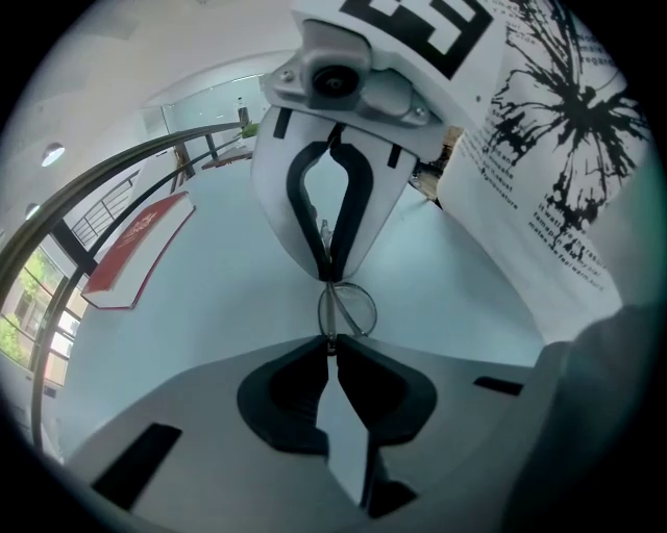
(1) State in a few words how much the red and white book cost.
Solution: Can't tell from the photo.
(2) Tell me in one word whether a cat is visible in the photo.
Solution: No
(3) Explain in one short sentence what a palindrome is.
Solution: A palindrome is a word or phrase that reads the same forwards and backwards.
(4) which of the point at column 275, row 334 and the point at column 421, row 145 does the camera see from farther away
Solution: The point at column 275, row 334.
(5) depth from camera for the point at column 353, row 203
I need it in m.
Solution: Roughly 0.110 m.
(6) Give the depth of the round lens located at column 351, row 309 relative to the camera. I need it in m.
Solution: Roughly 0.146 m.
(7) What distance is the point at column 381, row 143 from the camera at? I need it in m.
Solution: Roughly 0.092 m.
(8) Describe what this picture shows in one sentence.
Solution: Two grippers with black-edged fingers hold a pair of glasses between them above a pale table, with a red and white book to the left and windows in the background.
